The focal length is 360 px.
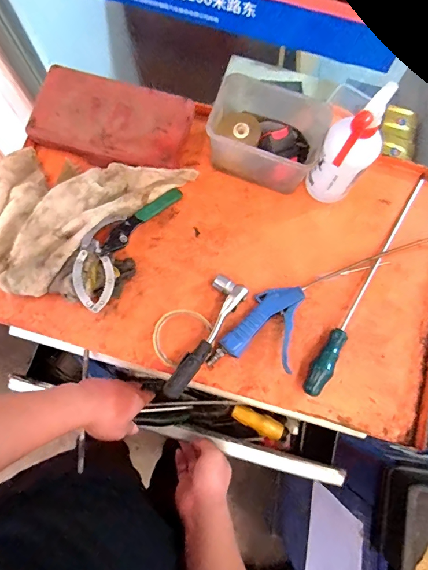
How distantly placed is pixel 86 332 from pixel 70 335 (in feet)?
0.077

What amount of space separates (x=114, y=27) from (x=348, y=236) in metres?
1.294

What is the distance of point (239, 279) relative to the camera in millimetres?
559

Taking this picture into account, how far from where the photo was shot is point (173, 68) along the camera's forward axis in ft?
4.822

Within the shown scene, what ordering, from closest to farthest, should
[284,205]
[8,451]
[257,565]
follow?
1. [8,451]
2. [284,205]
3. [257,565]

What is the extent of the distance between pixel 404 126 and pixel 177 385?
2.999ft

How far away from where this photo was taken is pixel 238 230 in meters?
0.574

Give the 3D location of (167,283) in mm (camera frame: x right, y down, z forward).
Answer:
(-73, -2, 564)

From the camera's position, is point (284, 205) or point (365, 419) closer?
point (365, 419)

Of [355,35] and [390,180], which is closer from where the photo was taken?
[355,35]

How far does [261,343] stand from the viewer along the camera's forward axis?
0.547m

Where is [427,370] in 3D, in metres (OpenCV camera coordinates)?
(0.315, 0.127, 0.533)

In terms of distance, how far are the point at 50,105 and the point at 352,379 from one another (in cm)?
61.9

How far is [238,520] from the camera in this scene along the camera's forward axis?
1372mm

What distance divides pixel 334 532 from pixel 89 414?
2.103ft

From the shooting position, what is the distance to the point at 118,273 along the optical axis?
20.58 inches

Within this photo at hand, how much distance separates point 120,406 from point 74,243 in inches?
9.45

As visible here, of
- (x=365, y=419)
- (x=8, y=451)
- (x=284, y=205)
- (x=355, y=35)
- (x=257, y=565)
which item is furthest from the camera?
(x=257, y=565)

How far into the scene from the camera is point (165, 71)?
1.482 meters

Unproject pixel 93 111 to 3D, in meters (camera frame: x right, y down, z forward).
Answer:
(-0.189, -0.271, 0.566)

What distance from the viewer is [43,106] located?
55.6 centimetres

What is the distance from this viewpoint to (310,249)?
572 mm
